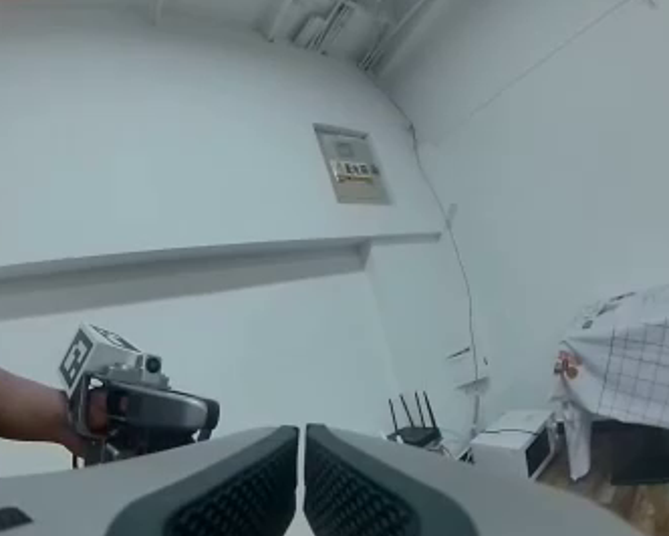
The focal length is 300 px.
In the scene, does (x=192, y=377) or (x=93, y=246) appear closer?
(x=93, y=246)

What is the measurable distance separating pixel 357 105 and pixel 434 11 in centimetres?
97.4

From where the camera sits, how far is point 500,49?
5.397ft

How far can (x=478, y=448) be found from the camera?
1436mm

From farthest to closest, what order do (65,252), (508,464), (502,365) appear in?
1. (502,365)
2. (508,464)
3. (65,252)

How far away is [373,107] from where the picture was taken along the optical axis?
2.19m

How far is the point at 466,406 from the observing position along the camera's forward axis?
5.841 feet

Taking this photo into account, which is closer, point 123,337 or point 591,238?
point 123,337

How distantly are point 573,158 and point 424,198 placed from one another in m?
0.97

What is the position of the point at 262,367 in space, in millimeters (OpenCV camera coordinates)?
(-327, 462, 1337)

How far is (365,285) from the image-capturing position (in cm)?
179.0

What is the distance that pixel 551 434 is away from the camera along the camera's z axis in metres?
1.40

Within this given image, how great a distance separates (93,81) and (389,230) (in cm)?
179.5

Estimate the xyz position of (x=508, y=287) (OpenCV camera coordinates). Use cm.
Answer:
(111.4, 11.4, 182.3)

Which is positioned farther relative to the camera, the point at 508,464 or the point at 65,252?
the point at 508,464

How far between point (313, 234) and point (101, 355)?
4.203 ft

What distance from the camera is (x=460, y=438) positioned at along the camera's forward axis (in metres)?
1.68

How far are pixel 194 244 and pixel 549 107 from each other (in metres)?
2.05

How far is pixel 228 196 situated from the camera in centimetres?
132.3

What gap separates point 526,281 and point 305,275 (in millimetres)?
1344

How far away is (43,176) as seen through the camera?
0.90m

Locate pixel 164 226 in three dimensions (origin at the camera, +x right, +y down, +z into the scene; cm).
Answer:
(-68.9, -17.4, 112.7)

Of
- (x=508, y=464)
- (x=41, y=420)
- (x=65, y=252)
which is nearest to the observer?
(x=41, y=420)
